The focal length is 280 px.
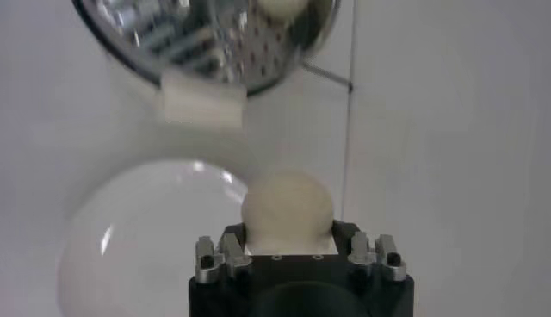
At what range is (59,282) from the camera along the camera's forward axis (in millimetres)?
381

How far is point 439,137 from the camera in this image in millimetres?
404

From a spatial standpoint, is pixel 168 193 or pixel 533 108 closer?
pixel 533 108

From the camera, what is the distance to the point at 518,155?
315mm

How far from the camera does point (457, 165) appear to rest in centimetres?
37.4

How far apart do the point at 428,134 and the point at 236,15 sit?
0.317 meters

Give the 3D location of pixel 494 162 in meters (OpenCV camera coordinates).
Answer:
(0.259, -0.002, 0.335)

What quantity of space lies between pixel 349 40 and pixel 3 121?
0.603 metres

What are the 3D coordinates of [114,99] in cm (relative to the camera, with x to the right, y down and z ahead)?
(-24.8, -9.7, 42.7)

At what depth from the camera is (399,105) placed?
47.5 centimetres

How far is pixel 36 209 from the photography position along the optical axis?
384 millimetres

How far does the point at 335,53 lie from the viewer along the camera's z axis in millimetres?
587

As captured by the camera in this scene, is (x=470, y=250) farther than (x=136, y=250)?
No

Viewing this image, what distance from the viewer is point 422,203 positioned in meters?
0.413

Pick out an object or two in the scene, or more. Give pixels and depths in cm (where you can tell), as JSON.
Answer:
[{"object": "steamer", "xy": [216, 35], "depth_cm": 34.4}, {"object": "baozi", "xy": [286, 208]}]

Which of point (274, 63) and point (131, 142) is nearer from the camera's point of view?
point (274, 63)

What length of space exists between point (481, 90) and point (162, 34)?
0.403 metres

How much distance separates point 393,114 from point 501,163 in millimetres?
188
